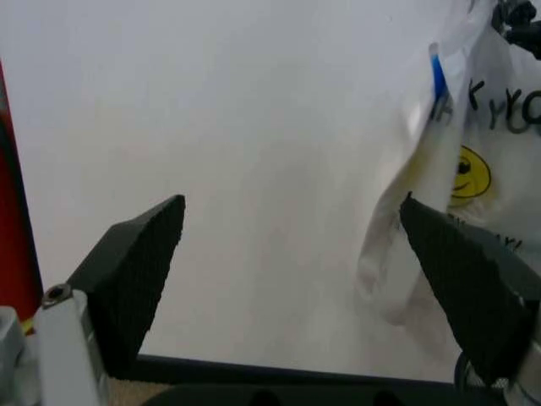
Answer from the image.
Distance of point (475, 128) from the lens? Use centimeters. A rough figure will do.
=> 41 cm.
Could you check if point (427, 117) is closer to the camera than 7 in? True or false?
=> False.
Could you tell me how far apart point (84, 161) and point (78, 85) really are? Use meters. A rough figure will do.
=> 0.10 m.
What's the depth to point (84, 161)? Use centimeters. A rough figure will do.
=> 50 cm.
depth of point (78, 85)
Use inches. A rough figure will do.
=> 18 in.
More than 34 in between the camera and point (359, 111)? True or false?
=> False.
